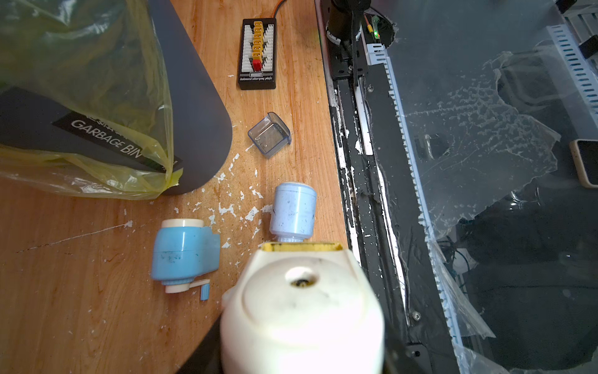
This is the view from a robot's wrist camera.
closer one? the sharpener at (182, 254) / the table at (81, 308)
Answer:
the sharpener
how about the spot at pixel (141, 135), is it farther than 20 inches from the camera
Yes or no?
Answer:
no
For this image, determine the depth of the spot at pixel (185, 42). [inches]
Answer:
8.7 inches
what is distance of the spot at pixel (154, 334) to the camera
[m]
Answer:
0.293 meters
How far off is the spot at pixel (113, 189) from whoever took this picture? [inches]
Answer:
7.8 inches
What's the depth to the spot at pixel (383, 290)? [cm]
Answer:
30.3 centimeters
